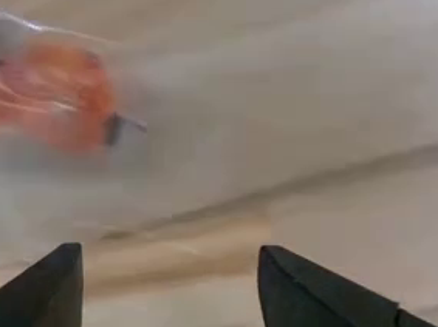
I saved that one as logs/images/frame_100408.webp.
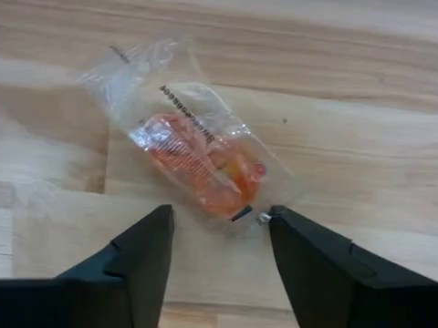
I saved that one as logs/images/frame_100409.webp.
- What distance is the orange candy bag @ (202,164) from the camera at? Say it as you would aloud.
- one hundred four millimetres
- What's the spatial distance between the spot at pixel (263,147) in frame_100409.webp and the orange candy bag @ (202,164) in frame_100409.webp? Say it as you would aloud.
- twenty-two millimetres
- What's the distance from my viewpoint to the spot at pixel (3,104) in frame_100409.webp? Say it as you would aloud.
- ninety-seven millimetres
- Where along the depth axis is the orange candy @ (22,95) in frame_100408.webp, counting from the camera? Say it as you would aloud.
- one hundred eleven millimetres
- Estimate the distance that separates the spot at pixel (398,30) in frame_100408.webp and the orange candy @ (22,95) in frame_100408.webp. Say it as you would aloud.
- eighty-four millimetres
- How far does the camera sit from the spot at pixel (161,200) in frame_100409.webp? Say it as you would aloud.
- one hundred six millimetres
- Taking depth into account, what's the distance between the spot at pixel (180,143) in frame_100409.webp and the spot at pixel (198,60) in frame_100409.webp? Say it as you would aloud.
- twenty-eight millimetres
